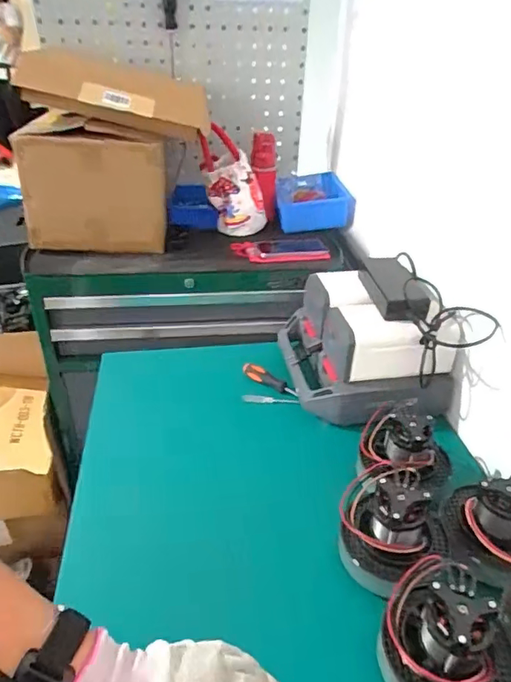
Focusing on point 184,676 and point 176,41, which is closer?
point 184,676

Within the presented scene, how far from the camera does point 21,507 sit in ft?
3.77

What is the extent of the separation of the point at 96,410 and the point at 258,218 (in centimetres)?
56.6

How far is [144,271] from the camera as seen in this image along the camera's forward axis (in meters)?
1.02

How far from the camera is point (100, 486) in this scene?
1.10 m

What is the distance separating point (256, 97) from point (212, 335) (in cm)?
62.7

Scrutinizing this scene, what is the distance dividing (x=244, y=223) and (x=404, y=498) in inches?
30.72

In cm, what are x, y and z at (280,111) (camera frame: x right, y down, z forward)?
(6.4, -58.9, 127.3)

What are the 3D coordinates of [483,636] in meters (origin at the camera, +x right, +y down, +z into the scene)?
(0.212, 0.275, 0.462)

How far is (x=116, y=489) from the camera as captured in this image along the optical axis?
1.10 m

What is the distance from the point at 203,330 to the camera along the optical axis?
1.10 m

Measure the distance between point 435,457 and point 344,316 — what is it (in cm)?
25.3

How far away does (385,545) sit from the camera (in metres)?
0.56

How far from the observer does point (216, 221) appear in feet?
3.82

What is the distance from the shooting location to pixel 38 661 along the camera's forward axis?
1.040ft

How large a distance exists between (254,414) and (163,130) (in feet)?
1.97

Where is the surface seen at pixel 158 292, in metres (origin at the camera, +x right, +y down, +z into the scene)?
(-0.198, -0.099, 1.010)

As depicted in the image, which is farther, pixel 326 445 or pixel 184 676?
pixel 326 445

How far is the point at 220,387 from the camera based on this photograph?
101.7 centimetres

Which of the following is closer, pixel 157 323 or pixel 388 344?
pixel 388 344

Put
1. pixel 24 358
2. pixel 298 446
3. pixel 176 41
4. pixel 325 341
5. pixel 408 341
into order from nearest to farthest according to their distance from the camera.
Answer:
pixel 408 341
pixel 325 341
pixel 298 446
pixel 176 41
pixel 24 358

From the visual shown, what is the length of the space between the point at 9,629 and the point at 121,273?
0.75 meters

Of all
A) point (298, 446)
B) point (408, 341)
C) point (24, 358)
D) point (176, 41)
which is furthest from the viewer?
point (24, 358)
